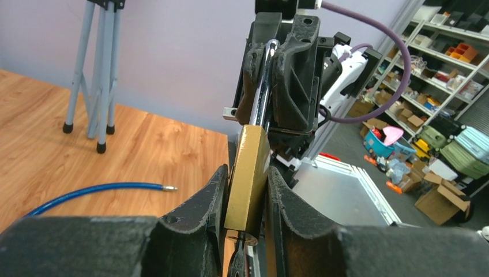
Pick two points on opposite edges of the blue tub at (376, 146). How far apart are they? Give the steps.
Physical span: about 45.4 cm
Opposite edges: (365, 137), (390, 156)
Span in the image = sqrt((390 - 365)^2 + (156 - 137)^2) = 31 px
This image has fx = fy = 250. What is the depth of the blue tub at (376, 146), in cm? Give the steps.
Depth = focal length * physical span / span in the image = 250 * 45.4 / 31 = 366.1 cm
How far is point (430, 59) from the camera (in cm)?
417.6
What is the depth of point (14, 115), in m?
0.549
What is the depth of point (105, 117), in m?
0.527
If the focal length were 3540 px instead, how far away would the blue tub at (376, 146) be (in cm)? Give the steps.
Depth = focal length * physical span / span in the image = 3540 * 45.4 / 31 = 5184.4 cm
